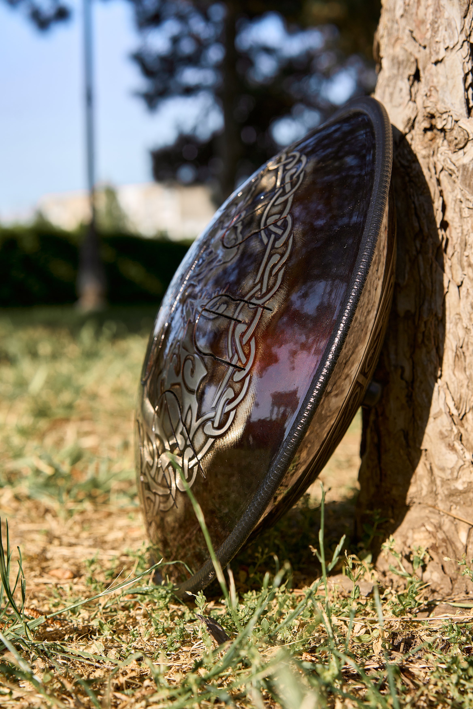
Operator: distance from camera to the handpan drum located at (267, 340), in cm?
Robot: 66.0 cm.
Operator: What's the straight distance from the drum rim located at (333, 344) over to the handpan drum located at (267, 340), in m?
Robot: 0.068 m.
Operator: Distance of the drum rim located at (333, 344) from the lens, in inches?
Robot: 24.7 in.
